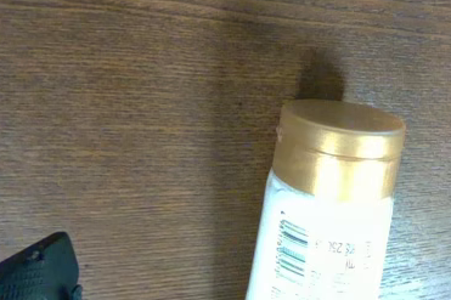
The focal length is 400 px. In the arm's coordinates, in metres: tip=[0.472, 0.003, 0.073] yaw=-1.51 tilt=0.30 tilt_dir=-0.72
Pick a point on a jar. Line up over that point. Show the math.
Jar: pixel (315, 281)
Where the gripper would land: (235, 146)
Offset right in the picture ≈ 0.025 m
Offset up in the picture ≈ -0.040 m
Picture right, in the arm's axes = (cos(yaw), sin(yaw)) = (cos(-1.51), sin(-1.51)) = (0.061, -0.998)
Picture up, in the arm's axes = (-sin(yaw), cos(yaw)) = (0.998, 0.061)
Move = offset right * picture right + offset up * picture up = 0.025 * (0.061, -0.998) + (-0.040) * (0.998, 0.061) = (-0.038, -0.027) m
New position = tip + move = (0.472, 0.003) + (-0.038, -0.027) = (0.434, -0.024) m
Distance to move = sqrt((-0.038)^2 + (-0.027)^2) = 0.047 m
Lined up before the move (within 0.02 m)? 0.047 >= 0.02, so no
